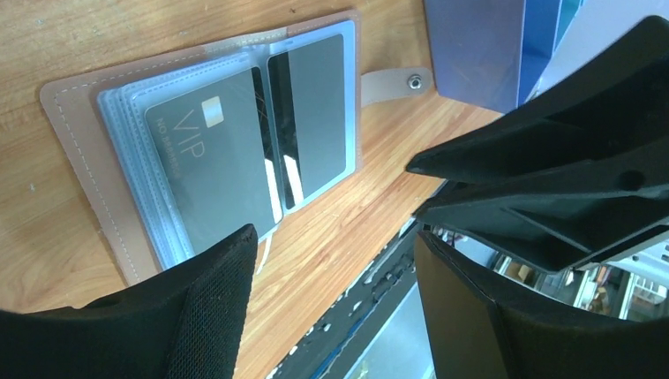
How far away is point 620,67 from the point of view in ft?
0.52

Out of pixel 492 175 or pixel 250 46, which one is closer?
pixel 250 46

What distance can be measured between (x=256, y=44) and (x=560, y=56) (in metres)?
0.62

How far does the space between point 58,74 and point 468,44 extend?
24.9 cm

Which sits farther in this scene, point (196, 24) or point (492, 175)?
point (492, 175)

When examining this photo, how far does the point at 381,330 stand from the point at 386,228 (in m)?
0.15

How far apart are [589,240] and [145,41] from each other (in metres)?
0.20

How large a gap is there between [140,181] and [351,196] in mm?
168

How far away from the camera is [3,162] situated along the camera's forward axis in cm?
11.5

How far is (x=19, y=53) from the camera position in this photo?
110mm

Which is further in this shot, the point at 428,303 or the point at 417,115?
the point at 417,115

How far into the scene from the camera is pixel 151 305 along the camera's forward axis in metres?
0.07

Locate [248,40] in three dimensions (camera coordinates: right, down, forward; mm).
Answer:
(-38, -65, 166)

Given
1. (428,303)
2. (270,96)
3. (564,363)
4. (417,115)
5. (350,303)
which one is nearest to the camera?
(564,363)

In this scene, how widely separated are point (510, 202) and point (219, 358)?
12.6 centimetres

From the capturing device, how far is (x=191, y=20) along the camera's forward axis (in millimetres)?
145

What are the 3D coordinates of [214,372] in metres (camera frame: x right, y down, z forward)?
(-0.031, 0.047, 0.098)

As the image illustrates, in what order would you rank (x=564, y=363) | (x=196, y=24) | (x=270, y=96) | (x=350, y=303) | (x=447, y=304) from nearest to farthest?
(x=564, y=363), (x=447, y=304), (x=196, y=24), (x=270, y=96), (x=350, y=303)

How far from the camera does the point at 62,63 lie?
0.12 metres

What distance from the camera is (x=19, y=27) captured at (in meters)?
0.11

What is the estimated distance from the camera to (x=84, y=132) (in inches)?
5.02

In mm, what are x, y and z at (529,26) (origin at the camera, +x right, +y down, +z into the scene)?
(159, -132, 304)

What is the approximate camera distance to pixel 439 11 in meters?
0.27
